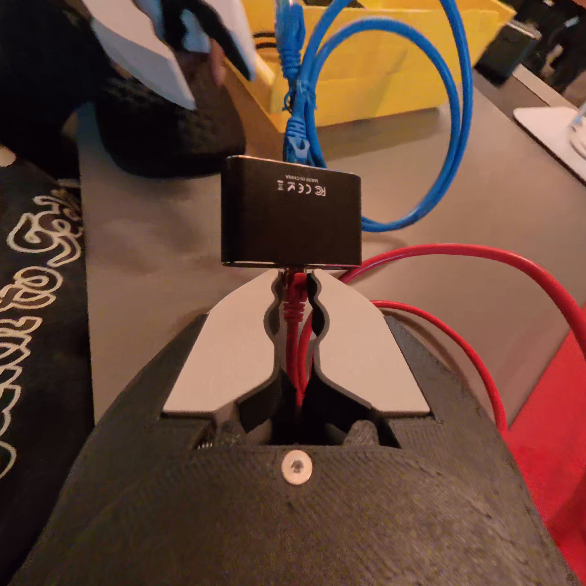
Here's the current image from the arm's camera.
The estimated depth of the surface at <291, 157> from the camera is 5.6 inches.
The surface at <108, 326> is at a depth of 6.6 inches.
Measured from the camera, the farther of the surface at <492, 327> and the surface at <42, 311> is the surface at <492, 327>.
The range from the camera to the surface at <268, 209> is 4.9 inches.
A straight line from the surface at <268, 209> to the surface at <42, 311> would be 5.8 inches long.
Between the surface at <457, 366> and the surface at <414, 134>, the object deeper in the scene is the surface at <414, 134>.
